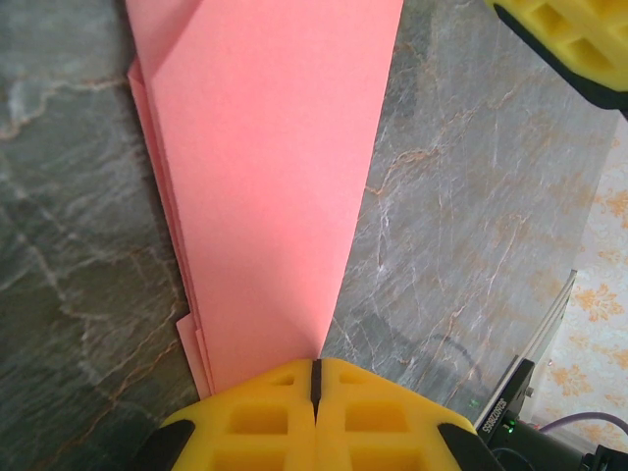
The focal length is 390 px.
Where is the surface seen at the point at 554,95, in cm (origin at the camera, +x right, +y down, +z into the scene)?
(12.2, -7.0, 19.0)

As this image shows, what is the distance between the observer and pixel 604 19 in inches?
2.65

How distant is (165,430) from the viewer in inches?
2.38

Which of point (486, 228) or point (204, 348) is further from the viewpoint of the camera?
point (486, 228)

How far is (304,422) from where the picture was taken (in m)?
0.06

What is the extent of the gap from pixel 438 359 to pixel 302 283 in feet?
0.39

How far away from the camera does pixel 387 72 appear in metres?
0.08

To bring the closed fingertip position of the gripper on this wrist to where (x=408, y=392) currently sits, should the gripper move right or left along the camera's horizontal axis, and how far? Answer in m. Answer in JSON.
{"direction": "right", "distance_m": 0.018}

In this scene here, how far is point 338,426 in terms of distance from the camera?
0.06m

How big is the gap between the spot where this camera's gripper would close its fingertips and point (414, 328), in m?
0.06

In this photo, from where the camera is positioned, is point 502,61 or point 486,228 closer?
point 502,61

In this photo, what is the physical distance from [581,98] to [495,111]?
147 mm

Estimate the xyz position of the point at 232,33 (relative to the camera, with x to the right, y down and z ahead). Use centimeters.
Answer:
(-1.0, -2.7, 5.1)

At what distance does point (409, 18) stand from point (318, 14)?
0.03 m

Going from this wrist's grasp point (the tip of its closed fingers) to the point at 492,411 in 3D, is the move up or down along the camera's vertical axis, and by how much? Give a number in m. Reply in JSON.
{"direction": "down", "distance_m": 0.117}

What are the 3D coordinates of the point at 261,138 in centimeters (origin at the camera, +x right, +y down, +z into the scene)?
(-0.7, -1.5, 6.1)

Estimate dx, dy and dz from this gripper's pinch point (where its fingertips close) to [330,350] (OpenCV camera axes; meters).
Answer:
(0.004, -0.005, 0.007)

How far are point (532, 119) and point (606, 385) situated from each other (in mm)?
557

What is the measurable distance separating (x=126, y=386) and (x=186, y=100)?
0.142 feet

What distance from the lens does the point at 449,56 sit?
4.03 inches

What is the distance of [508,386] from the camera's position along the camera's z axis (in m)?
0.36

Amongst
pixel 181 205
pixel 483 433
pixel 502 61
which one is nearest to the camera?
pixel 181 205

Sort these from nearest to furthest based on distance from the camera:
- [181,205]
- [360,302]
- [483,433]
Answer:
[181,205], [360,302], [483,433]

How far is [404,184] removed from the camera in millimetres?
104

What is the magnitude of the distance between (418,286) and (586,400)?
617 millimetres

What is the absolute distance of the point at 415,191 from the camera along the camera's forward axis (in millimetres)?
110

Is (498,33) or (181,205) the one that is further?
(498,33)
